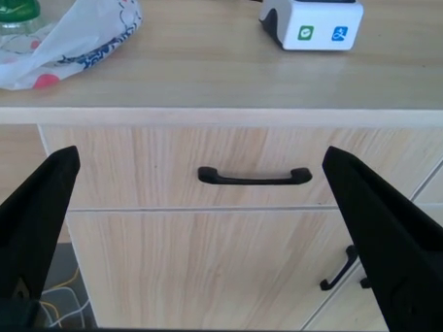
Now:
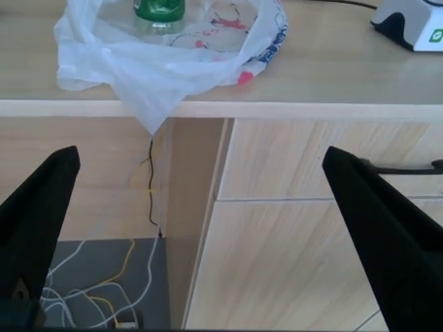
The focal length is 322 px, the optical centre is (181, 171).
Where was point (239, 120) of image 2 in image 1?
[43, 127]
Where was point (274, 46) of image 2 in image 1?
[107, 46]
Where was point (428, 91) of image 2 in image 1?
[267, 93]
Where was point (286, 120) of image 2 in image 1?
[97, 126]
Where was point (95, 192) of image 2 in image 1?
hidden
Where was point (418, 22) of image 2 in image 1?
[285, 19]
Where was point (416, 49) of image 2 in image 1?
[285, 47]
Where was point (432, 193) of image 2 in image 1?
[308, 204]
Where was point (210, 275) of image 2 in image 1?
[99, 285]
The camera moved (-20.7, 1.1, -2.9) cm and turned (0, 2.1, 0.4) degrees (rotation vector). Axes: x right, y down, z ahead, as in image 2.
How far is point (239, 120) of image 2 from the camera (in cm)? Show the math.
Match in image 1: (43, 127)
Lens distortion: small
With the camera's turn undone = (43, 127) rotated by (0, -2.1, -0.4) degrees = (28, 127)
Shift in x = 28 - 239 = -211 px
Pixels from centre = 28 - 181 = -153 px
Depth = (focal length × move right - pixels from centre × move ahead) / shift = (322 × (-20.7) - (-153) × (-2.9)) / (-211) = (-6665.4 - 443.7) / (-211) = -7109.1 / (-211) = 33.7 cm
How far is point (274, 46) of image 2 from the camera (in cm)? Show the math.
Match in image 1: (107, 46)
Lens distortion: small
With the camera's turn undone = (107, 46) rotated by (0, -2.1, -0.4) degrees = (94, 45)
Shift in x = 94 - 274 = -180 px
Pixels from centre = 94 - 181 = -87 px
Depth = (focal length × move right - pixels from centre × move ahead) / shift = (322 × (-20.7) - (-87) × (-2.9)) / (-180) = (-6665.4 - 252.3) / (-180) = -6917.7 / (-180) = 38.4 cm
